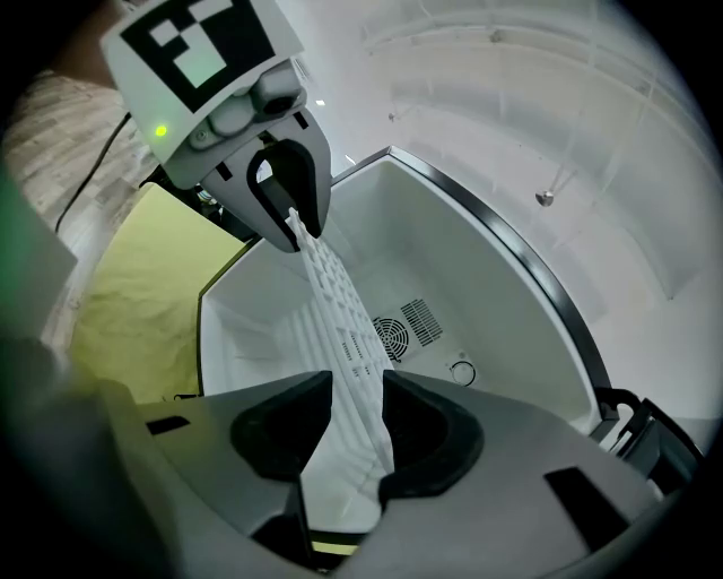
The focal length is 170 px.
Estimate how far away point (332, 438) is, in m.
0.28
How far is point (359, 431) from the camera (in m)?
0.27
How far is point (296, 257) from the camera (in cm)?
29.8
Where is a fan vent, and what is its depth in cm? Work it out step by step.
Position in the image: (392, 333)
Edge pixels: (386, 318), (402, 354)
Size in pixels = √((402 - 386)² + (354 - 318)²) = 39 px
Real size ≈ 7.6 cm
Distance from the camera = focal length · real size / size in pixels = 170 · 7.6 / 39 = 33.1 cm
